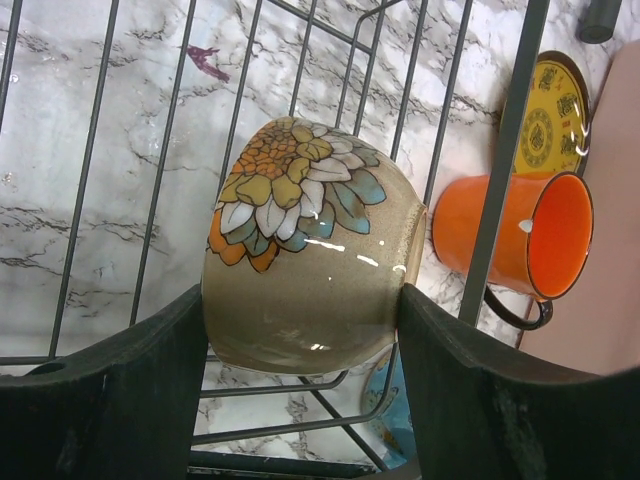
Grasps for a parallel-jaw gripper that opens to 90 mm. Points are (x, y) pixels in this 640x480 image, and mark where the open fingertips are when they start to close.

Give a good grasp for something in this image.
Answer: [[332, 407], [383, 386]]

